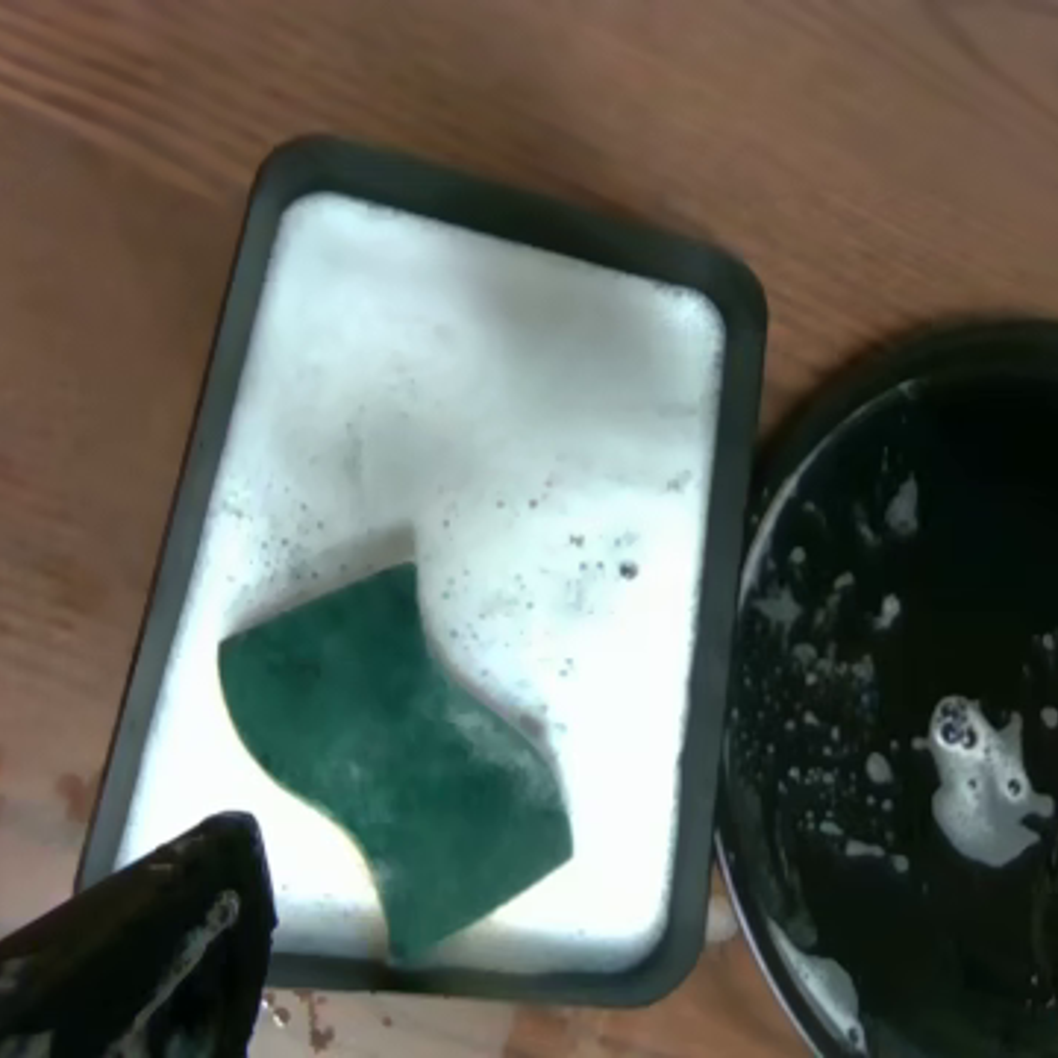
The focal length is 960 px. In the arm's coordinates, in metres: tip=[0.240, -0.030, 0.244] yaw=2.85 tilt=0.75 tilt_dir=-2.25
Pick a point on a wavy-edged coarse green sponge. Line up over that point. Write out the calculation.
Wavy-edged coarse green sponge: at (392, 756)
Going straight down, the gripper lands at: (408, 786)
Gap right in the image ≈ -0.006 m
Gap up in the image ≈ 0.009 m
Image right, in the arm's axes = (cos(yaw), sin(yaw)) = (cos(2.85), sin(2.85)) = (-0.958, 0.287)
Image up, in the arm's axes = (-sin(yaw), cos(yaw)) = (-0.287, -0.958)
Move = gap right × image right + gap up × image up = -0.006 × (-0.958, 0.287) + 0.009 × (-0.287, -0.958) = (0.003, -0.010) m
Goal = tip + move = (0.240, -0.030) + (0.003, -0.010) = (0.243, -0.040) m
Distance to move = √(0.003² + (-0.010)²) = 0.010 m
Lined up before the move (within 0.02 m)? 0.010 < 0.02, so yes
